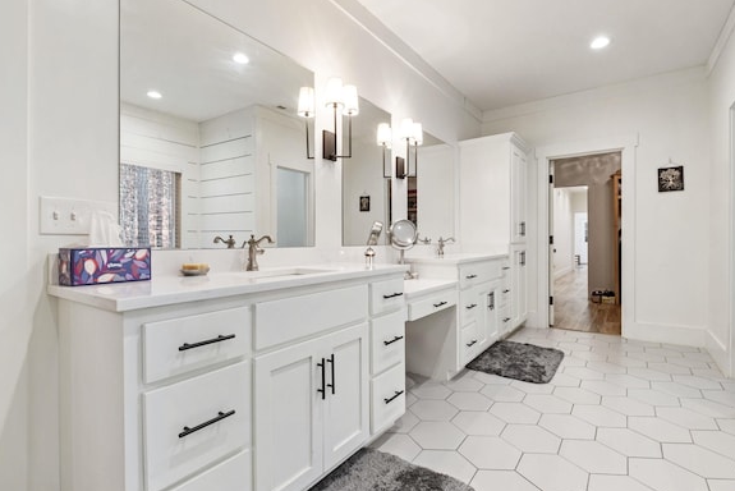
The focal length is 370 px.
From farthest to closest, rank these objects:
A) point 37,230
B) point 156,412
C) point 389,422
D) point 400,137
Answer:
point 400,137
point 389,422
point 37,230
point 156,412

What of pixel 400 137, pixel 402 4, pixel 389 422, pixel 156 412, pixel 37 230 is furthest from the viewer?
pixel 400 137

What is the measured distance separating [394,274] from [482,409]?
1.07 meters

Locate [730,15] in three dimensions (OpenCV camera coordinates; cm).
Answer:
(259, -164, 258)

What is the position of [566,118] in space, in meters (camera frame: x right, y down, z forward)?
(2.19, -1.40, 4.03)

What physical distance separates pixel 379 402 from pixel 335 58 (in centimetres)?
201

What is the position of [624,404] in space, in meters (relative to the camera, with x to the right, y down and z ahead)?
(1.58, 0.97, 2.23)

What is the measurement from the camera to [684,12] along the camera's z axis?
2.58m

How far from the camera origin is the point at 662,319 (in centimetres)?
355

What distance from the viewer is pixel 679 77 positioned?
3.44 m

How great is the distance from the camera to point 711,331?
318 centimetres

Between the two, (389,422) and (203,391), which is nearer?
(203,391)

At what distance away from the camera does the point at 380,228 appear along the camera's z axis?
2.71m

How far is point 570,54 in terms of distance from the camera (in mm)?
3166

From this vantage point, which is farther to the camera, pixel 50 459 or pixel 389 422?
pixel 389 422

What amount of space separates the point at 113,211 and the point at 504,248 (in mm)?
3192

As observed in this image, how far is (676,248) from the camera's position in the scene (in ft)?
11.4

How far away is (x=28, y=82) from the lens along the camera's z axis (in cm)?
121

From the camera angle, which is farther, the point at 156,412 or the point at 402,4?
the point at 402,4

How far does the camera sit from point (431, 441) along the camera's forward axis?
1.87 metres

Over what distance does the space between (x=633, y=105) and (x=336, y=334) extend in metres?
3.95

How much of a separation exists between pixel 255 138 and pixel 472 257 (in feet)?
5.99

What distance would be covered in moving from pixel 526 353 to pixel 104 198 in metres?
3.16
